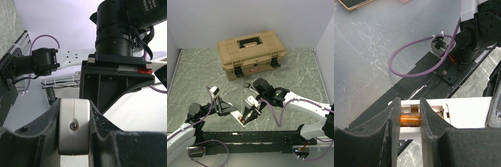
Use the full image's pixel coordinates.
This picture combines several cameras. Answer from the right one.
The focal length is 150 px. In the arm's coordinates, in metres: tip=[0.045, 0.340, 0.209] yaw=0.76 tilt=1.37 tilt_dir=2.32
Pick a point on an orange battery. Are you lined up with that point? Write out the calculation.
Orange battery: pixel (410, 120)
Spot straight below the gripper: (410, 103)
Gap right in the picture ≈ 0.000 m
Gap up in the picture ≈ -0.018 m
Picture right, in the arm's axes = (cos(yaw), sin(yaw)) = (cos(0.76), sin(0.76)) = (0.725, 0.689)
Picture up, in the arm's axes = (-sin(yaw), cos(yaw)) = (-0.689, 0.725)
Move = gap right · picture right + gap up · picture up = 0.000 · (0.725, 0.689) + (-0.018) · (-0.689, 0.725) = (0.012, -0.013) m
Target = tip + move = (0.045, 0.340) + (0.012, -0.013) = (0.057, 0.327) m
Length of the move = √(0.012² + (-0.013)²) = 0.018 m
Lined up (within 0.02 m)? 0.018 < 0.02, so yes
